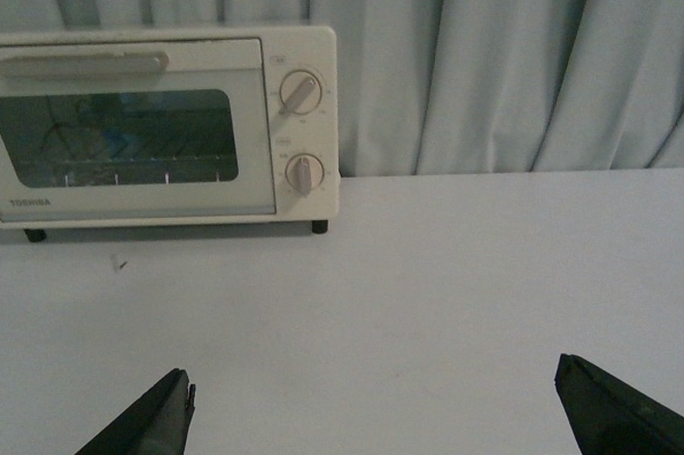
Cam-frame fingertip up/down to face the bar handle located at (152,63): up
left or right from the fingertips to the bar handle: left
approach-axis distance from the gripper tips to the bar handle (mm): 401
